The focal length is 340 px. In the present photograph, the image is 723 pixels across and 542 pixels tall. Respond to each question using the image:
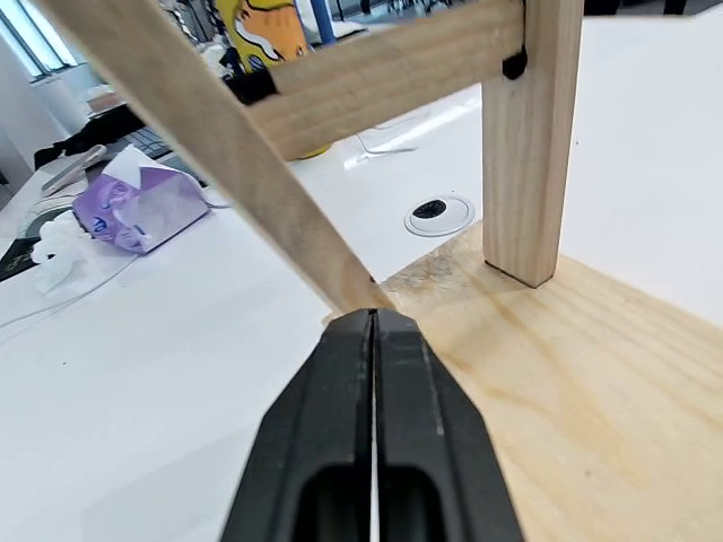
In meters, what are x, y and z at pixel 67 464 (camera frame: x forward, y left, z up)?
(0.208, 0.185, -0.103)

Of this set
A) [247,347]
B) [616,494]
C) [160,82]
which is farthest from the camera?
[247,347]

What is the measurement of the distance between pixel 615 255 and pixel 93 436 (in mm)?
349

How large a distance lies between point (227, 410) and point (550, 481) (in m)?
0.17

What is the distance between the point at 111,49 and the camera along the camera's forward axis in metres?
0.07

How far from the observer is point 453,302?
0.621 feet

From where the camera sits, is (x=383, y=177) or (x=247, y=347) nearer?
(x=247, y=347)

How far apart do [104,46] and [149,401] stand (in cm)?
22.1

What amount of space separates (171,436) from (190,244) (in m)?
0.25

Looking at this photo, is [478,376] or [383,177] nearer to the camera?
[478,376]

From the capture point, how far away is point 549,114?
0.14 m

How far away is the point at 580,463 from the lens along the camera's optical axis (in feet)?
0.40

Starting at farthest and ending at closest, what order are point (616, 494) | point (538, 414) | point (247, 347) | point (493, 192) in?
1. point (247, 347)
2. point (493, 192)
3. point (538, 414)
4. point (616, 494)

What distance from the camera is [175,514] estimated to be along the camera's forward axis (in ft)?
0.56

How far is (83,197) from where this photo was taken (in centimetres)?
41.3

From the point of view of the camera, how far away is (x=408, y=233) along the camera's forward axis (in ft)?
0.95

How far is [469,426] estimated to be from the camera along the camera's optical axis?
0.197ft

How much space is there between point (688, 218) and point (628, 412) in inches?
6.66

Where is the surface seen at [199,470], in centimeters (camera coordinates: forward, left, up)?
(18.4, 9.1, -9.3)

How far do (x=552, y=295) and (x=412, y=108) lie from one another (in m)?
0.12

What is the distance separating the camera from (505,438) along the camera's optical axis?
134 millimetres

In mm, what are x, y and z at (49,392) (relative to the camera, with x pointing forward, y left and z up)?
(263, 247, -74)

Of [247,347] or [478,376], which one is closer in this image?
[478,376]
